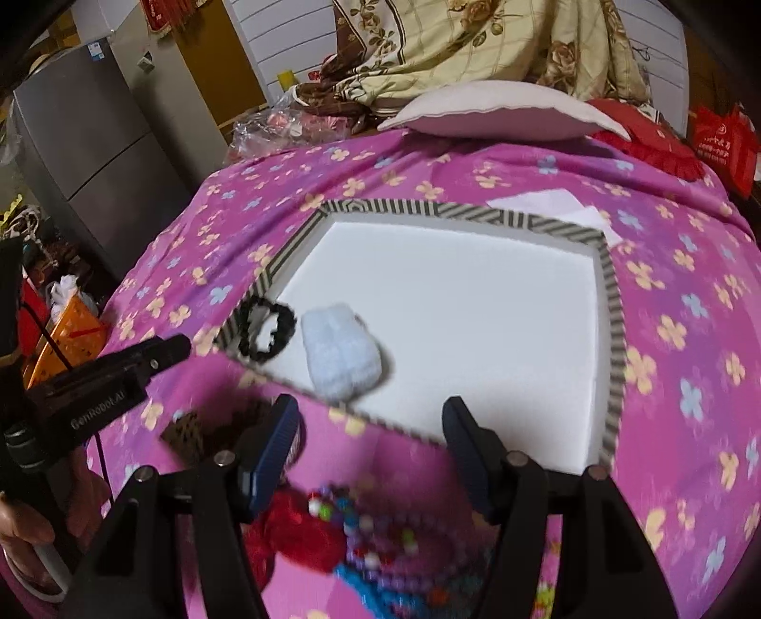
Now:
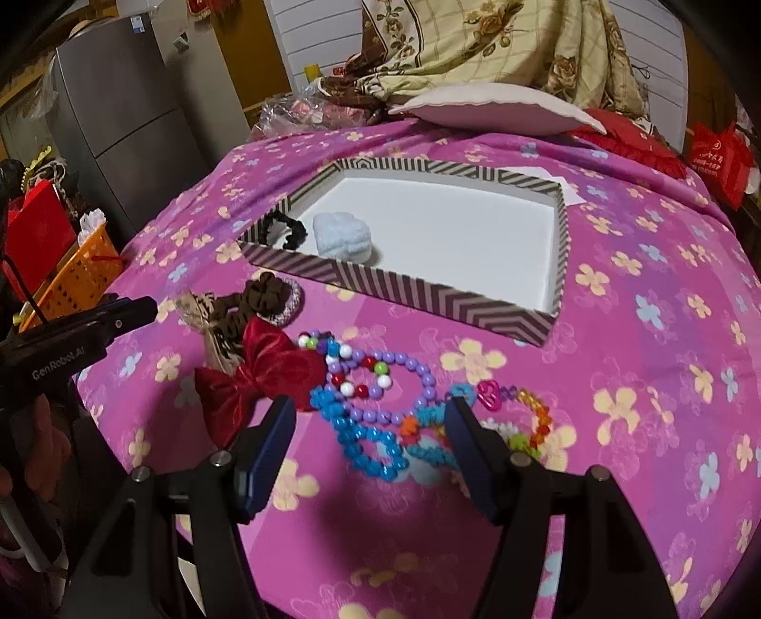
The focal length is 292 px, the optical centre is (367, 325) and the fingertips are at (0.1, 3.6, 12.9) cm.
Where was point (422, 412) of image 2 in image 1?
[453, 579]
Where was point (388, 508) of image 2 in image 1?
out of view
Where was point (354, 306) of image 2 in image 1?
[367, 444]
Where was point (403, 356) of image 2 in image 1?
[431, 519]
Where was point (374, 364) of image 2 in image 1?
[399, 533]
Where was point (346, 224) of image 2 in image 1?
[346, 344]
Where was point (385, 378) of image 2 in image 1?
[412, 546]
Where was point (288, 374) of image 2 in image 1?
[303, 540]
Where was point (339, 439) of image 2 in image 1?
[366, 605]
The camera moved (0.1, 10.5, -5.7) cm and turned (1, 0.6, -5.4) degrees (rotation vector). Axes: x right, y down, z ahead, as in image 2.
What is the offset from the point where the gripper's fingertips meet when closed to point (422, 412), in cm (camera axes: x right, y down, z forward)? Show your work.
Match in image 1: (453, 579)
Lens distortion: too large to triangulate
Estimated depth ≈ 16.8 cm
Right of the camera ≈ 3.3 cm
Down from the camera ≈ 5.2 cm
Offset = (right, down, depth) - fingertips = (3.3, 5.2, 16.8) - (0.1, 3.6, 12.9) = (3.2, 1.6, 3.9) cm
Between the fingers? no
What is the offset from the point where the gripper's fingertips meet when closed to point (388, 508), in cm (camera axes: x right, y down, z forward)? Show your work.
Match in image 1: out of view, so can't triangulate
Estimated depth ≈ 14.7 cm
Right of the camera ≈ 1.2 cm
Down from the camera ≈ 10.7 cm
Offset = (right, down, depth) - fingertips = (1.2, 10.7, 14.7) - (0.1, 3.6, 12.9) = (1.1, 7.1, 1.8) cm
Between the fingers? no
